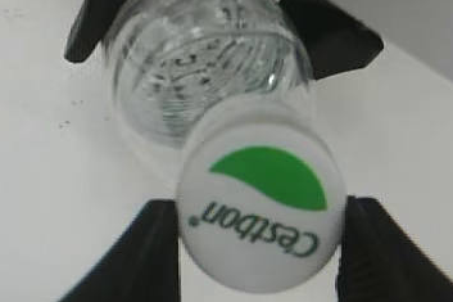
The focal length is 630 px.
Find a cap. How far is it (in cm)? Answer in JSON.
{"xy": [259, 203], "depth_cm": 11.2}
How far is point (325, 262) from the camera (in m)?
0.116
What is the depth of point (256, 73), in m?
0.170
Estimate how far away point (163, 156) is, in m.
0.185
